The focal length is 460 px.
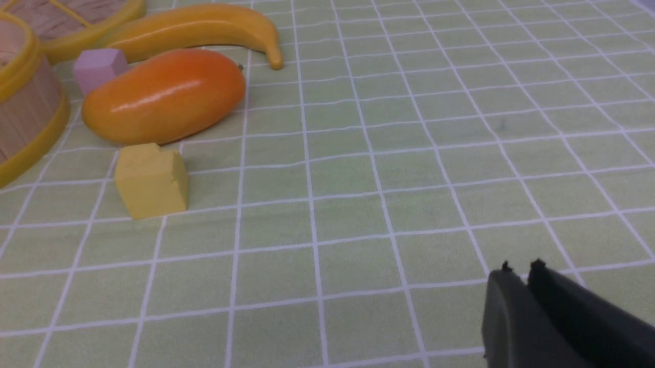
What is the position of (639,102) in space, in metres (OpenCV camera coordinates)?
(0.245, -0.073, 0.377)

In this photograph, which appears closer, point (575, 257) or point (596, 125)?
point (575, 257)

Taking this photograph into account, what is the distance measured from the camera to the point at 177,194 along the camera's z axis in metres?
0.302

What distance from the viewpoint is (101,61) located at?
0.401 m

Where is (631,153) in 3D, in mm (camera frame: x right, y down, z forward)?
(209, -28, 332)

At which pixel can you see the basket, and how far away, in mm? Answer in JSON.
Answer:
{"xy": [25, 117], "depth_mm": 345}

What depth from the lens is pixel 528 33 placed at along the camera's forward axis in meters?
0.477

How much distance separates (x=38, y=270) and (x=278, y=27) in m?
0.350

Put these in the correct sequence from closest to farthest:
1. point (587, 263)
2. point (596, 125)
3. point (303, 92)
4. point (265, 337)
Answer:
point (265, 337)
point (587, 263)
point (596, 125)
point (303, 92)

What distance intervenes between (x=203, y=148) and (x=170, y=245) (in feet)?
0.323

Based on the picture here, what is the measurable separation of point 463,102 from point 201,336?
0.275m

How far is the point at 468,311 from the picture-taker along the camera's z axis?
245 millimetres

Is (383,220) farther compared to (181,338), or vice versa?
(383,220)

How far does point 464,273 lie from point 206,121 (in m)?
0.225

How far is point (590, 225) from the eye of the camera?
0.935ft

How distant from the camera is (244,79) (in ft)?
1.235

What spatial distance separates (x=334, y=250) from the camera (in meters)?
0.281

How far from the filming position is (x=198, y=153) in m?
0.358
